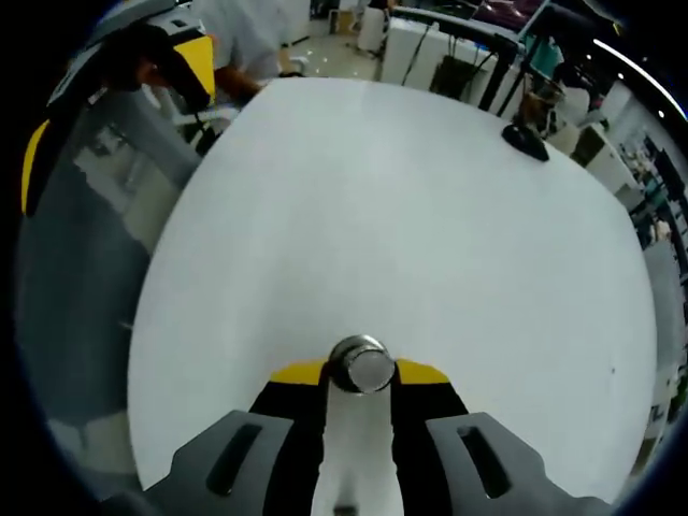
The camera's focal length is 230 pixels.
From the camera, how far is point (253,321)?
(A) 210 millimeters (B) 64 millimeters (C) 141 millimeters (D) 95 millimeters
C
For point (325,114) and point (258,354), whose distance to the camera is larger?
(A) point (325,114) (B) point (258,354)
A
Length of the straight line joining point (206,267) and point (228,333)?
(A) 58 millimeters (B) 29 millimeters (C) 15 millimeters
A
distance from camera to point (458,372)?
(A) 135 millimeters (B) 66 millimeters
A
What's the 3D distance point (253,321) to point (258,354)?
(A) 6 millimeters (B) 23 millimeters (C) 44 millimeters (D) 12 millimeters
B
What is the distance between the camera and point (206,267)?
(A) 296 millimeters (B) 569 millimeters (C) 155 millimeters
C
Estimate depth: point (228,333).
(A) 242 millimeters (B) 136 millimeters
B
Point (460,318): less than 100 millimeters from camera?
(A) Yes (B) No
B
